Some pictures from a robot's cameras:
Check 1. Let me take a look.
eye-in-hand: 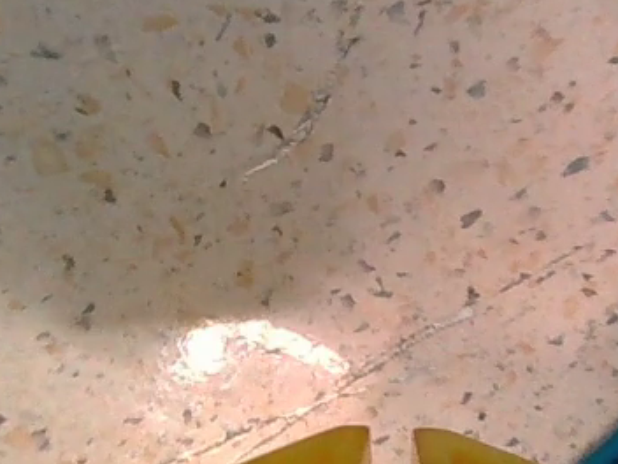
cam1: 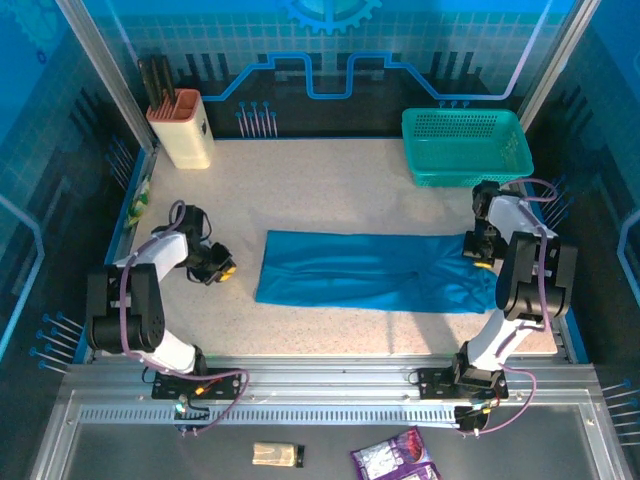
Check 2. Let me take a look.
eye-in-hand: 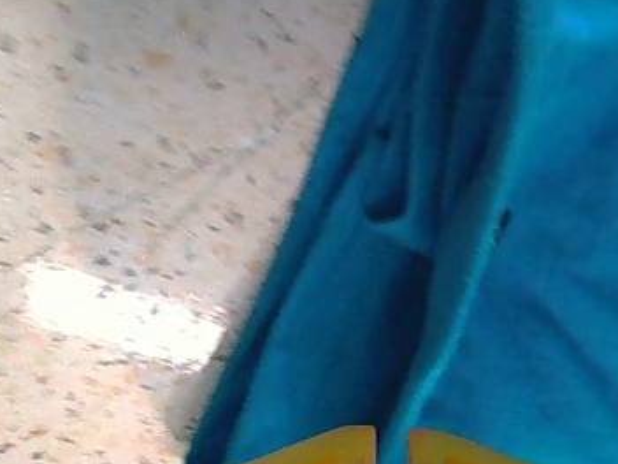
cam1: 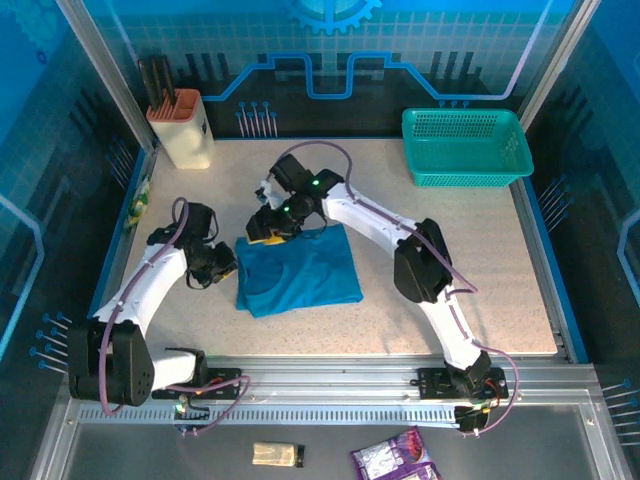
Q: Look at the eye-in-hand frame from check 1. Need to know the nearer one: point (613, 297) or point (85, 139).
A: Point (85, 139)
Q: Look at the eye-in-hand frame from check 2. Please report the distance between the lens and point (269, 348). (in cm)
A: 16.2 centimetres
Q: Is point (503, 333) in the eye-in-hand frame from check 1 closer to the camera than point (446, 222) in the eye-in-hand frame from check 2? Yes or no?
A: Yes
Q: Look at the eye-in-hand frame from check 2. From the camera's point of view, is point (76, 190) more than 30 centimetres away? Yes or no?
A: No
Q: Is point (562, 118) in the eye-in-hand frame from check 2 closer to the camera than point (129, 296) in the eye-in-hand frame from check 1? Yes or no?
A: No
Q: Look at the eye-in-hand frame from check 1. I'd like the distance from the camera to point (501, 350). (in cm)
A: 11.9 centimetres
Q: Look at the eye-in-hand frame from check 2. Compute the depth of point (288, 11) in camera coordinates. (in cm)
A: 14.8 centimetres
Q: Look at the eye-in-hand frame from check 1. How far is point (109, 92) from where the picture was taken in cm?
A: 7.9 centimetres
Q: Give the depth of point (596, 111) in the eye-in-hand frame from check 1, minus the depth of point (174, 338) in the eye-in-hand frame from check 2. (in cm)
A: -7.4 centimetres
